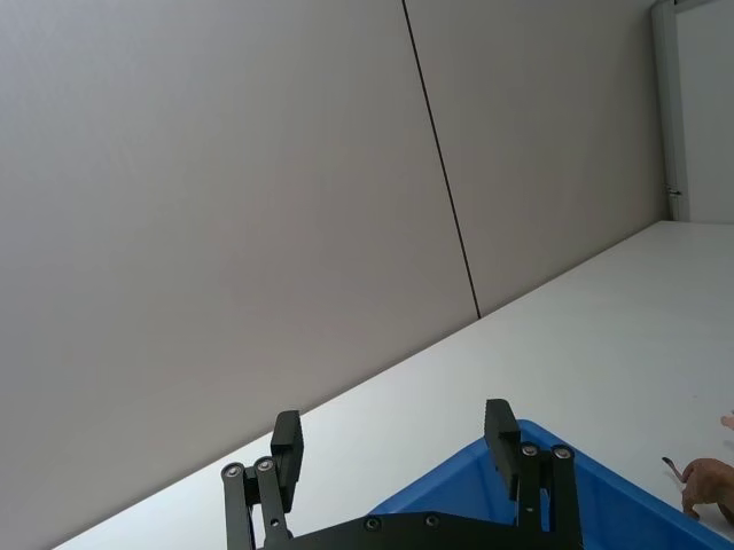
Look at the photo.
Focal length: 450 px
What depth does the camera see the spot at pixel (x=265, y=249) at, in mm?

Depth: 508 mm.

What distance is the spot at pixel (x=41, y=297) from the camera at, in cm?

Estimated at 41.9 cm.

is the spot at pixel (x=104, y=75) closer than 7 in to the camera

nope

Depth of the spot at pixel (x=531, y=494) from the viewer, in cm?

It's 14.2 cm away.

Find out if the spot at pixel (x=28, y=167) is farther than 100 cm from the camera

nope

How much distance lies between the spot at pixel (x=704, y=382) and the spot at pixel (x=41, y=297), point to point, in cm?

Straight line: 62.5 cm.

